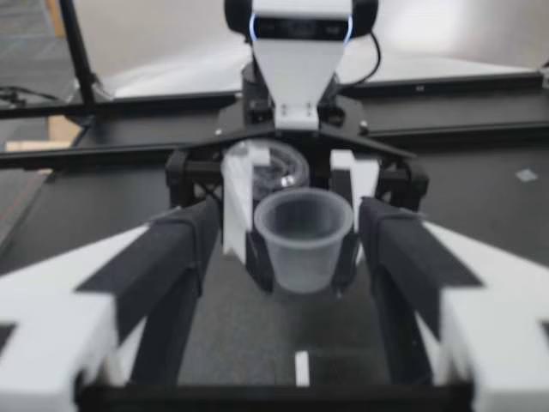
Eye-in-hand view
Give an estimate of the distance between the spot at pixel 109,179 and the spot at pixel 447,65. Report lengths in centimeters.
Just about 58.2 cm.
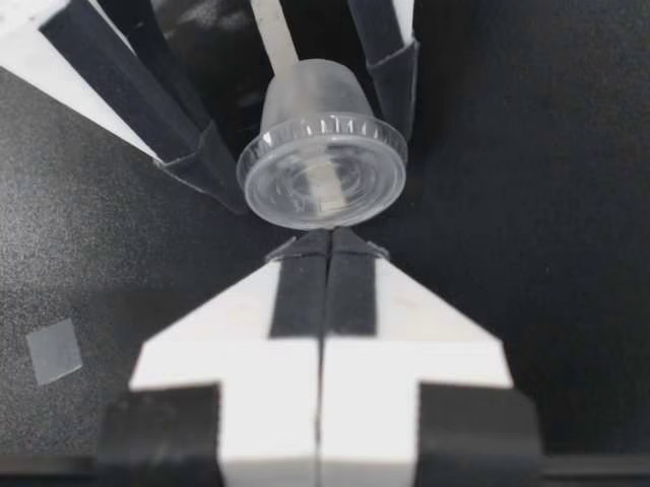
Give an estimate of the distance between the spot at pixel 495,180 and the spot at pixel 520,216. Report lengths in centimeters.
Just about 1.3 cm.
